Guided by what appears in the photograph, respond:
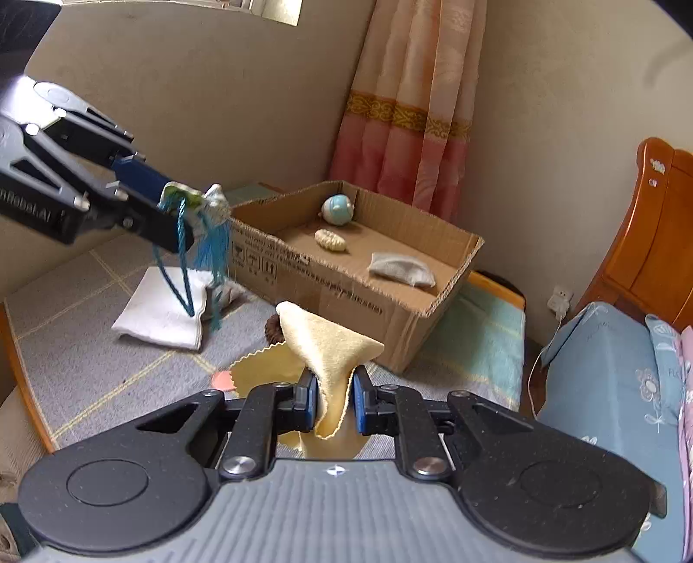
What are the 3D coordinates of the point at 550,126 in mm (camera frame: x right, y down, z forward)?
(737, -589, 813)

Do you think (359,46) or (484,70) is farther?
(484,70)

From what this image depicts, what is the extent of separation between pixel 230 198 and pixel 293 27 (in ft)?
1.287

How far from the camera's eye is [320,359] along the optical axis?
0.415ft

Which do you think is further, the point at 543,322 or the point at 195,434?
the point at 543,322

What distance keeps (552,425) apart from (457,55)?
1006 millimetres

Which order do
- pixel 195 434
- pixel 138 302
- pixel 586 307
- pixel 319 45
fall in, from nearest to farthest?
pixel 195 434
pixel 138 302
pixel 319 45
pixel 586 307

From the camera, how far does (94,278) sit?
32.9 cm

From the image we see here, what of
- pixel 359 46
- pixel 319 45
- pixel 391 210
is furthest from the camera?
pixel 359 46

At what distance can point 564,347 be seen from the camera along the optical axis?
2.858ft

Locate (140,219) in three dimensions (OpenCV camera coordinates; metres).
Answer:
(-0.086, -0.034, 0.120)

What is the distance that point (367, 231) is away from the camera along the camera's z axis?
515mm

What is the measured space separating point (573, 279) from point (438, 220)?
935 mm

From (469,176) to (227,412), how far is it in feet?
3.947

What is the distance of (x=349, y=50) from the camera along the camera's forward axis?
66.7 centimetres

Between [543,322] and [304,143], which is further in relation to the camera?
[543,322]

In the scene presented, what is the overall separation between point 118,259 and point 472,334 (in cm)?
47.6

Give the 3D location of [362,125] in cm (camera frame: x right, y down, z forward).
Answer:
(7.0, -46.4, 78.3)

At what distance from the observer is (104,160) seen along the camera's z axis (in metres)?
0.150

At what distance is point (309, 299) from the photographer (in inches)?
12.44

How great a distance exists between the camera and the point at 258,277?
34.7cm

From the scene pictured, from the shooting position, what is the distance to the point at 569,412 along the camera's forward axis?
620 mm

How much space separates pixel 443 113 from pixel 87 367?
0.890 m
